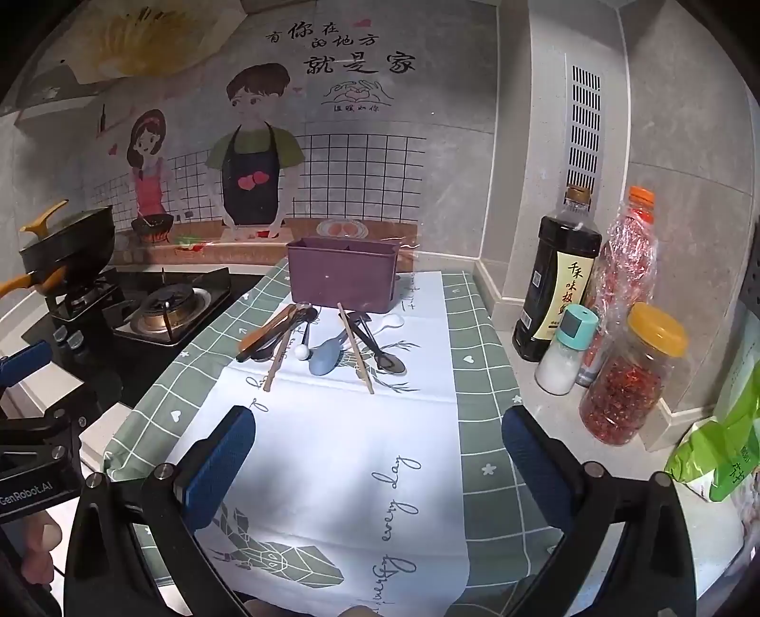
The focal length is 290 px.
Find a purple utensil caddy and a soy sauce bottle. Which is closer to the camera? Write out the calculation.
Purple utensil caddy: at (331, 271), depth ≈ 47.9 cm
Soy sauce bottle: at (568, 234), depth ≈ 30.4 cm
Compare the depths: 30.4 < 47.9
Closer: soy sauce bottle
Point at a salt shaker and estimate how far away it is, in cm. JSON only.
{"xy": [558, 367], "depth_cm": 33.2}
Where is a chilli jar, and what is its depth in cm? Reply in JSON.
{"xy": [618, 401], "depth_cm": 24.7}
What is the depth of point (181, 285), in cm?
49.7
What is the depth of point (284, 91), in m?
0.471
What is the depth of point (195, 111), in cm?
48.8
